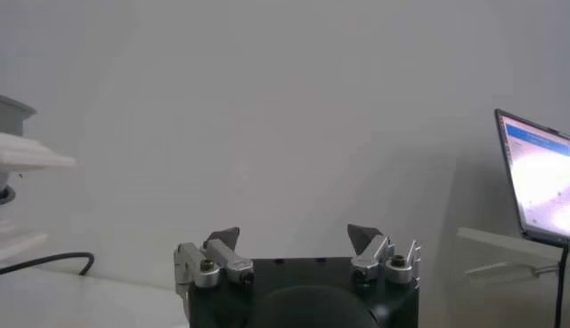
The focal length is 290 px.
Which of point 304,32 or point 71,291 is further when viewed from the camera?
point 304,32

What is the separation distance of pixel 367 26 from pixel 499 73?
338mm

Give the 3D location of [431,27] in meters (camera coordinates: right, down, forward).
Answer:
(0.310, -0.305, 0.624)

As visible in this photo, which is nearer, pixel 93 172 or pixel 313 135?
pixel 93 172

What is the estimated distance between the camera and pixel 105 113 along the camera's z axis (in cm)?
48.0

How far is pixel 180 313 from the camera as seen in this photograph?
41.1 centimetres

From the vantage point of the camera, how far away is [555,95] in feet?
2.30

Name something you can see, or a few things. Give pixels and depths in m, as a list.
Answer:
- laptop screen (533, 179): 0.532 m

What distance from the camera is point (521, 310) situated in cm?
51.2

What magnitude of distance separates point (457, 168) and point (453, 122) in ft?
0.33

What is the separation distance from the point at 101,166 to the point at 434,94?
65.4 cm

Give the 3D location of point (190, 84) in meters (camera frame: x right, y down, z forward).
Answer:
(-0.169, -0.149, 0.511)

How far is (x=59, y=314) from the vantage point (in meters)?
0.34

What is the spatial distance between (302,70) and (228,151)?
20.7 centimetres

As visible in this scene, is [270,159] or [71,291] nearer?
[71,291]

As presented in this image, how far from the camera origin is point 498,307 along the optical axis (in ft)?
1.80

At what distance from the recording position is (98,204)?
1.532 ft

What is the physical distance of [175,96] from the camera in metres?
0.51
